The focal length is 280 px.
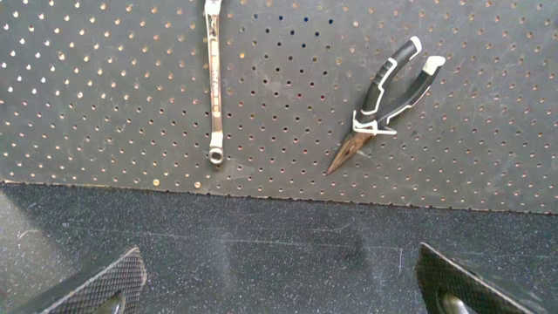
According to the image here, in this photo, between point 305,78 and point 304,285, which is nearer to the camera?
point 304,285

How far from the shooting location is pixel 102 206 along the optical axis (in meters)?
0.328

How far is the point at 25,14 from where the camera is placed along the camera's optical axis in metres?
0.288

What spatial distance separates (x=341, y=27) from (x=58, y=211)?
14.54 inches

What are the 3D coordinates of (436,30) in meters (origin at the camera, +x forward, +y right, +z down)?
(0.289, 0.168, -0.131)

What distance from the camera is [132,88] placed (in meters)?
0.313

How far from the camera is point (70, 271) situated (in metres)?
0.252

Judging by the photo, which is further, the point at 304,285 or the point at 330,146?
the point at 330,146

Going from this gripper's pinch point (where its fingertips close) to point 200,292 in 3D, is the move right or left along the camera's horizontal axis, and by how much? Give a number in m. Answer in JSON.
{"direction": "left", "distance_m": 0.063}

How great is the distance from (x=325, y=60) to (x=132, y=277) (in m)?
0.272

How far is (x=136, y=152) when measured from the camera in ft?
1.112

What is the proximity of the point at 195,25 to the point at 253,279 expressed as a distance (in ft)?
0.842

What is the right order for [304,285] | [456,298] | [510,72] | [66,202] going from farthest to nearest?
[66,202] → [510,72] → [304,285] → [456,298]

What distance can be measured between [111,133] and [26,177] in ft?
0.435

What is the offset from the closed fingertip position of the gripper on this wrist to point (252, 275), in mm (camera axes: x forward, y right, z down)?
(166, -20, 73)

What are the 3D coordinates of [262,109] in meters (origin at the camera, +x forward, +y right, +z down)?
(0.319, -0.012, -0.055)

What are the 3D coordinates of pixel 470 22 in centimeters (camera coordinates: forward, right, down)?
(28.6, 20.1, -13.8)

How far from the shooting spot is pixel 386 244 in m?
0.303

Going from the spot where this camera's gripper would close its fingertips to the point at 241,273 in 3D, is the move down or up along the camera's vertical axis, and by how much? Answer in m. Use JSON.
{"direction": "down", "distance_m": 0.072}

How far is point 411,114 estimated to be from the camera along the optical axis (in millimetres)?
320

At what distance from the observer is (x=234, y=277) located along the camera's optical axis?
10.17 inches

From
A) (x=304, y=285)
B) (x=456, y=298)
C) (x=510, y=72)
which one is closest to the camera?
(x=456, y=298)

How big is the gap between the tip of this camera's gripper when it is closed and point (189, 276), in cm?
19.2

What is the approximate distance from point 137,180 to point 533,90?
469 millimetres

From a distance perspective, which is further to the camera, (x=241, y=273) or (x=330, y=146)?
(x=330, y=146)

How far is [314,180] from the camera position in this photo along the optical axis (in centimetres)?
35.0

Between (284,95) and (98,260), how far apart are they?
249 mm
